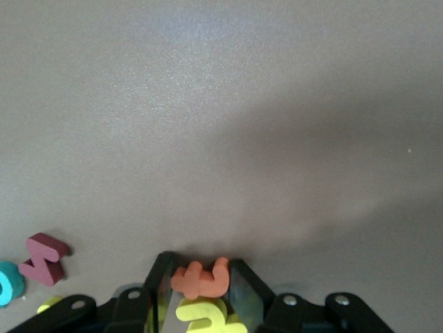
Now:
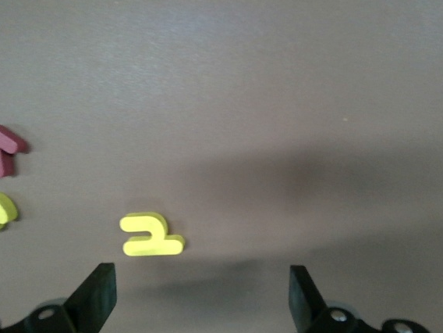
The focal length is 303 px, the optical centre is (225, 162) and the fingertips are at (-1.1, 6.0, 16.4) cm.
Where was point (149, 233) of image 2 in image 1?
[208, 319]
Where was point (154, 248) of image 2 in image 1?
out of view
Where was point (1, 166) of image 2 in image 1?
[50, 276]
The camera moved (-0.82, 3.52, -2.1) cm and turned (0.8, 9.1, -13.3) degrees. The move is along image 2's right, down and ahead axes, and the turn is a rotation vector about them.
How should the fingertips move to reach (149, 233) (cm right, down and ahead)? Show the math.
In image 1: (208, 319)
Lens distortion: small
With the camera's turn undone = (208, 319) rotated by (-0.8, -9.1, 13.3) degrees = (121, 315)
Parallax in y = 315 - 233 = 82 px
Pixels from centre = 315 - 162 = 153 px
Depth = (focal length * move down - pixels from centre * move ahead) / parallax = (303 * 3.52 - 153 * (-2.1)) / 82 = (1066.56 - (-321.3)) / 82 = 1387.86 / 82 = 16.9 cm
Right of the camera = (x - centre x) * depth / focal length = (149 - 225) * 16.9 / 303 = -4.2 cm
Down from the camera = (y - centre y) * depth / focal length = (233 - 162) * 16.9 / 303 = 4.0 cm
From the fingertips = (right, down, depth) - fingertips = (-4.2, 4.0, 16.9) - (-1.1, 6.0, 16.4) = (-3.1, -2.0, 0.5) cm
Would closing now pinch that exact spot? no
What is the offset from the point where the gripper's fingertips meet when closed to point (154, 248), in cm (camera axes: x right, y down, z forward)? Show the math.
In image 1: out of view, so can't triangulate
Depth ~ 16.7 cm
Right of the camera = (x - centre x) * depth / focal length = (154 - 225) * 16.7 / 303 = -3.9 cm
Down from the camera = (y - centre y) * depth / focal length = (248 - 162) * 16.7 / 303 = 4.7 cm
From the fingertips = (right, down, depth) - fingertips = (-3.9, 4.7, 16.7) - (-1.1, 6.0, 16.4) = (-2.8, -1.3, 0.3) cm
Would closing now pinch that exact spot? maybe
